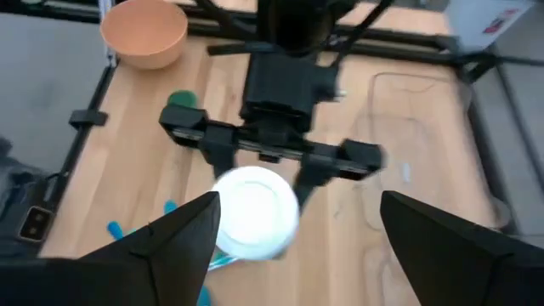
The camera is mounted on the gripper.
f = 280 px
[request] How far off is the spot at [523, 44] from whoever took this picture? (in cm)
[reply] The depth is 197.2 cm.
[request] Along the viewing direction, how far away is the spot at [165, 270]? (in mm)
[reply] Close to 65 mm.
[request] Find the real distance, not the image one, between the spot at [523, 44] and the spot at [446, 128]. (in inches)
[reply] Best guess: 85.6 in.
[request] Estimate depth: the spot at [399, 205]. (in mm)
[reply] Estimated at 92 mm.
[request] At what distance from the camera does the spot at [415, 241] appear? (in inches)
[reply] I'd estimate 3.3 in.
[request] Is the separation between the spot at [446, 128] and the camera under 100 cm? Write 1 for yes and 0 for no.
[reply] 1
